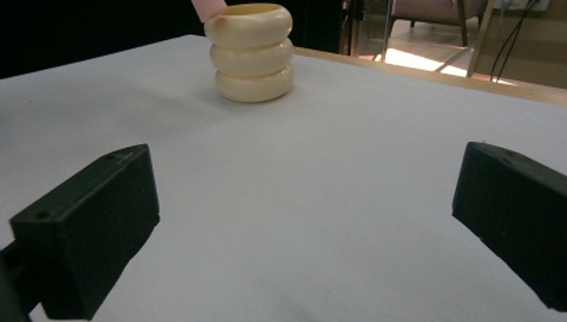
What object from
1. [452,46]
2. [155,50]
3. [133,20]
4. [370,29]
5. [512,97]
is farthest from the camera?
[452,46]

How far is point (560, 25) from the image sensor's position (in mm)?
1110

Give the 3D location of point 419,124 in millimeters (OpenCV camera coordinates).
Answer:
(139, -38, 307)

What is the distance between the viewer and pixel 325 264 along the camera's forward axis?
7.01 inches

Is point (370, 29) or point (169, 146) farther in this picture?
point (370, 29)

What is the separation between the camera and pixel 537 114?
307mm

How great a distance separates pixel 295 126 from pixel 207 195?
0.411 feet

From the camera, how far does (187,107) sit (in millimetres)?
374

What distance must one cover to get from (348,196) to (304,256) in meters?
0.063

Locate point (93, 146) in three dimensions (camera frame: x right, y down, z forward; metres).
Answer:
(-0.195, -0.015, 0.308)

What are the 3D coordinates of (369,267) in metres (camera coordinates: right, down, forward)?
(0.050, 0.062, 0.175)

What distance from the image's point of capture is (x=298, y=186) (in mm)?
238

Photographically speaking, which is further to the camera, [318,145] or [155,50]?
[155,50]

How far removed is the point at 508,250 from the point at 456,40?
141.49 inches

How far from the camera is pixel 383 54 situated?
7.011 feet

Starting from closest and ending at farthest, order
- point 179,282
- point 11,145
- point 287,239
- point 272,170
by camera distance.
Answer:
point 179,282 < point 287,239 < point 272,170 < point 11,145

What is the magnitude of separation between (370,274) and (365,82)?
0.974ft

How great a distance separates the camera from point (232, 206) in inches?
8.81

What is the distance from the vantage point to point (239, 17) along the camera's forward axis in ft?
1.039

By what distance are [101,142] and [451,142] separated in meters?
0.347

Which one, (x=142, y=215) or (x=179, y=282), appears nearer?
(x=142, y=215)

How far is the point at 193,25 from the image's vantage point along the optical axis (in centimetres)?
98.2

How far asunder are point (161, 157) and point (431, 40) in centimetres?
341.2
